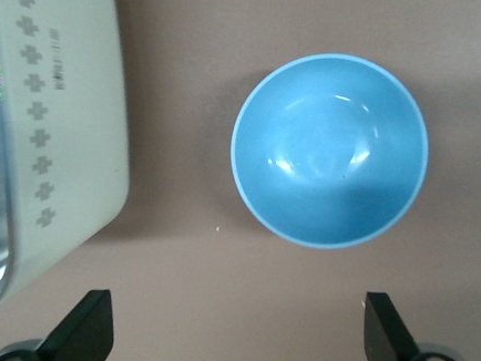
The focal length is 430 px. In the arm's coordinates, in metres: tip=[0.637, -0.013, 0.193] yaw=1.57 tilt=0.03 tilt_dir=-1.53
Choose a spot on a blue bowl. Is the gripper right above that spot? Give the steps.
Blue bowl: pixel (329, 151)
Where the gripper would land: (259, 210)
Gap right in the image ≈ 0.056 m
Gap up in the image ≈ 0.049 m
Image right, in the arm's axes = (cos(yaw), sin(yaw)) = (cos(1.57), sin(1.57)) = (0.001, 1.000)
Image up, in the arm's axes = (-sin(yaw), cos(yaw)) = (-1.000, 0.001)
Move = gap right × image right + gap up × image up = 0.056 × (0.001, 1.000) + 0.049 × (-1.000, 0.001) = (-0.049, 0.056) m
Target = tip + move = (0.637, -0.013) + (-0.049, 0.056) = (0.588, 0.043) m
Distance to move = √((-0.049)² + 0.056²) = 0.074 m
Lined up (within 0.02 m)? 0.074 ≥ 0.02, so no
